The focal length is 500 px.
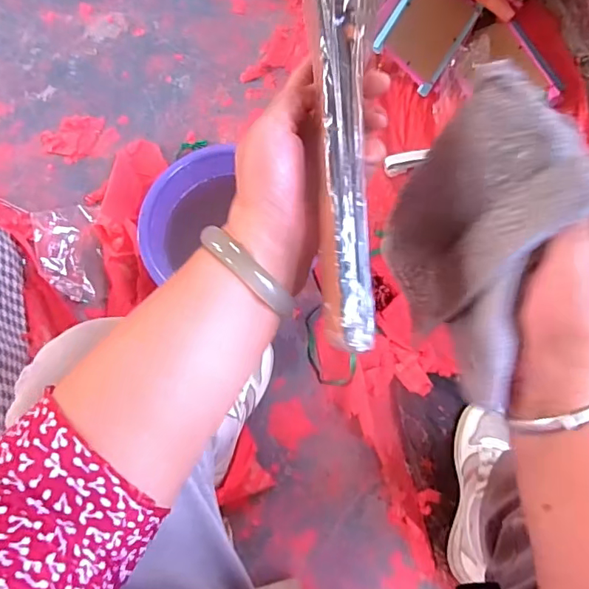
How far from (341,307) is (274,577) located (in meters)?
0.61

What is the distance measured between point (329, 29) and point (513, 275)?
16.8 cm

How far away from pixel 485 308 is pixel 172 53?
3.259 feet

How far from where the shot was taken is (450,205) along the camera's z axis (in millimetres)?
303

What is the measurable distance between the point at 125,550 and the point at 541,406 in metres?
0.24

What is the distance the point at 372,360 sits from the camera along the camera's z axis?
828 millimetres

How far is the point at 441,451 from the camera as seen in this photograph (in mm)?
808

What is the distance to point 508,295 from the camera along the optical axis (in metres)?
0.27

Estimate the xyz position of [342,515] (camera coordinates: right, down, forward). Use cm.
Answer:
(6.9, 31.4, 78.7)

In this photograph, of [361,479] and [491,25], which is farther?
[491,25]

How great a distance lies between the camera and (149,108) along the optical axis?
991 millimetres

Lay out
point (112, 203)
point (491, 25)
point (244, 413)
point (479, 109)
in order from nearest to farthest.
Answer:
point (479, 109) < point (244, 413) < point (112, 203) < point (491, 25)

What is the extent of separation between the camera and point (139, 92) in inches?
39.10

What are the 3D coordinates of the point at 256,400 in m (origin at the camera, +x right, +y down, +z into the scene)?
(-0.059, 0.151, 0.777)

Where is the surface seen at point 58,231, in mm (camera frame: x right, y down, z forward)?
(-420, -118, 867)

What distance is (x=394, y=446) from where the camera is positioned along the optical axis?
2.648ft

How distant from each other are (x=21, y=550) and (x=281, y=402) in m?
0.59

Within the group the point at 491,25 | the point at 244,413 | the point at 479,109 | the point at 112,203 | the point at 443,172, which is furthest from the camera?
the point at 491,25

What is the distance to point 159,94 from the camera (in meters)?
1.00

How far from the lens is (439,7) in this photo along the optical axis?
0.94 metres

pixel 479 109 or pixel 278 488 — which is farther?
pixel 278 488

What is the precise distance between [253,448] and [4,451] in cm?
54.1

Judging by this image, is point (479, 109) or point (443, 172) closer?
point (479, 109)
